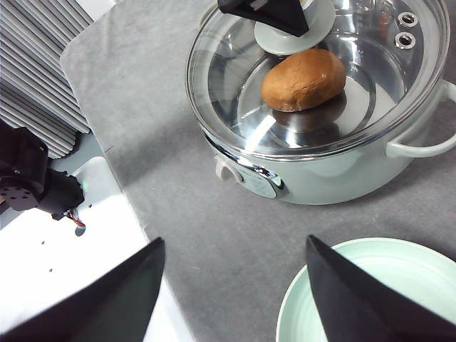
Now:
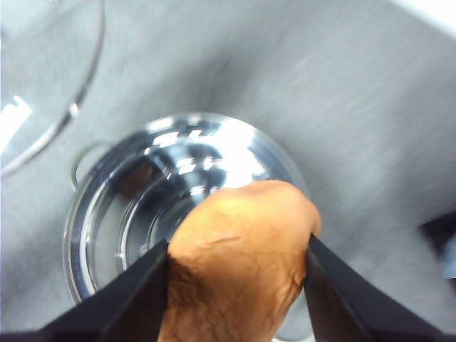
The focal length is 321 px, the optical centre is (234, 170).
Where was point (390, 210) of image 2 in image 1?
out of view
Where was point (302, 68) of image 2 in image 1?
out of view
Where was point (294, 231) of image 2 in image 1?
moved
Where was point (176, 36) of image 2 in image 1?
out of view
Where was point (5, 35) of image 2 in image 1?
out of view
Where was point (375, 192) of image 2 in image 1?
out of view
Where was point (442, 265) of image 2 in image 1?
out of view
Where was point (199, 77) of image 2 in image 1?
out of view
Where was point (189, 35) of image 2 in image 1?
out of view
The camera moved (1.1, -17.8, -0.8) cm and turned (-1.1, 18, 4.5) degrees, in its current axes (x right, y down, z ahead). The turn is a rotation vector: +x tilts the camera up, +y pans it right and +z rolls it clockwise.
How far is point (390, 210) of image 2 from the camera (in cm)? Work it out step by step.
In image 1: out of view, so can't triangulate
Depth by eye ≈ 43.9 cm
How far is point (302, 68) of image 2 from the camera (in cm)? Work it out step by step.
In image 1: out of view, so can't triangulate
Depth by eye ≈ 53.5 cm
